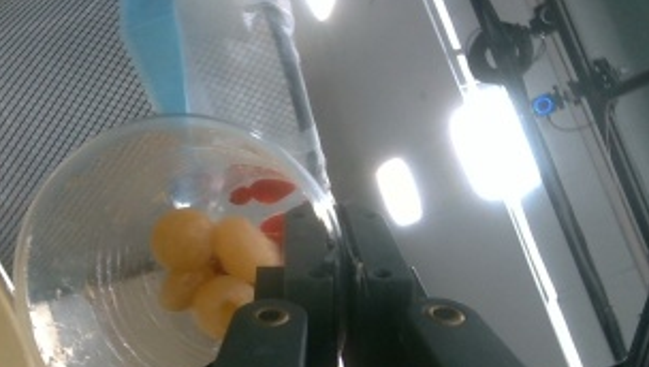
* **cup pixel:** (x=144, y=263)
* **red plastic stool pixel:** Red plastic stool not visible.
